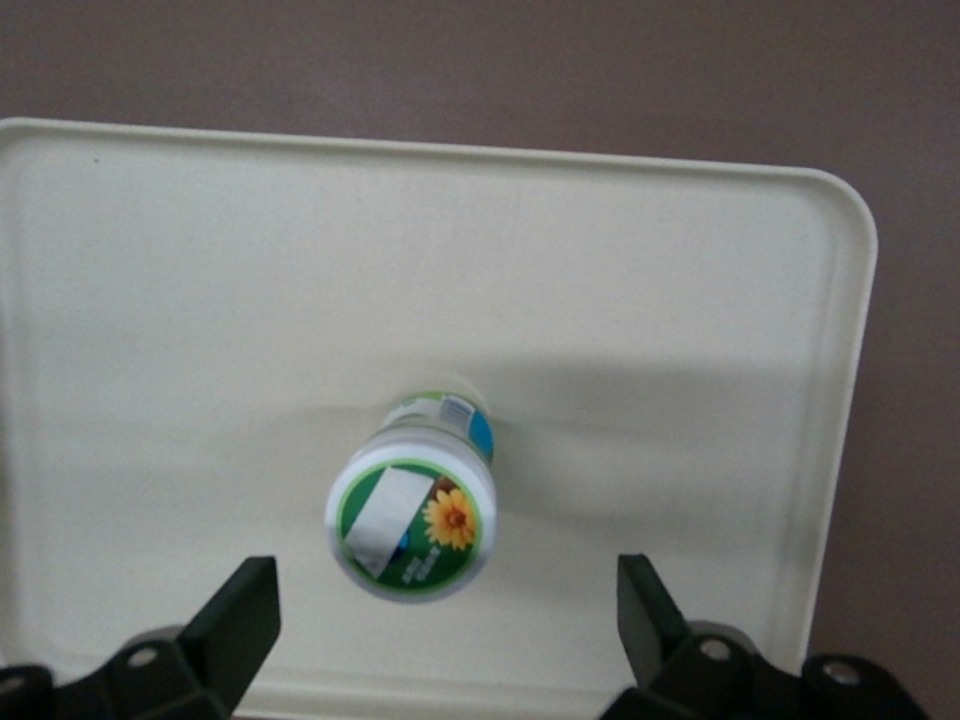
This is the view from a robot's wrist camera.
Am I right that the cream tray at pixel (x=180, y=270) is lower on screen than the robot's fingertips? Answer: No.
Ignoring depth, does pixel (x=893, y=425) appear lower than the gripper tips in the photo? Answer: No.
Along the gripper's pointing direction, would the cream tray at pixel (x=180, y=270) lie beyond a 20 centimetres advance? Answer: No.
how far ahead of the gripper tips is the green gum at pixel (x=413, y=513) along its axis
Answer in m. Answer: About 0.027 metres.
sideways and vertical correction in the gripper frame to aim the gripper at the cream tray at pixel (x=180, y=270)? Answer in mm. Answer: Left by 126 millimetres, up by 80 millimetres.
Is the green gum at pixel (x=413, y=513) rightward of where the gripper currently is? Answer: No.
